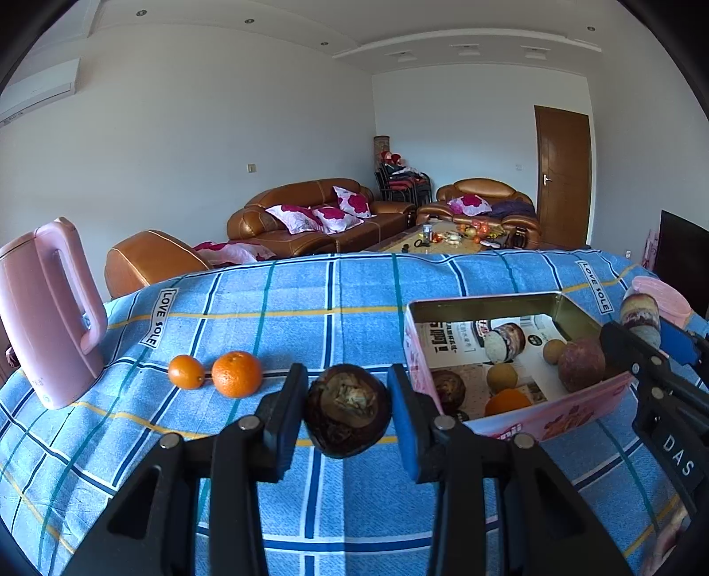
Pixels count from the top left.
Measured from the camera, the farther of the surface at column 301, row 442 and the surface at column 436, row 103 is the surface at column 436, row 103.
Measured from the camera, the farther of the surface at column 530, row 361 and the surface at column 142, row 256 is the surface at column 142, row 256.
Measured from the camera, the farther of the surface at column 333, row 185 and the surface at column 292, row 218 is the surface at column 333, row 185.
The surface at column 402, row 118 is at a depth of 3.55 meters.
